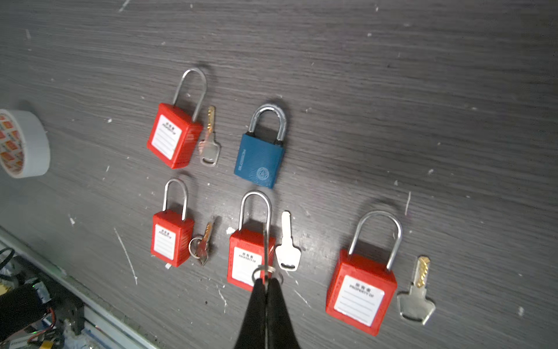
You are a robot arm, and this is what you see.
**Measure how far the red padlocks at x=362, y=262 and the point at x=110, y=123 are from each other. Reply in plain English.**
Close to 299 mm.

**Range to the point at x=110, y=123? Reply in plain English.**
234 mm or so.

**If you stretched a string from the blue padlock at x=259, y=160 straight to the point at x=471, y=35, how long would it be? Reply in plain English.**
I'd say 151 mm.

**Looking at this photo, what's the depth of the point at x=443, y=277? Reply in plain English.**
It's about 140 mm away.

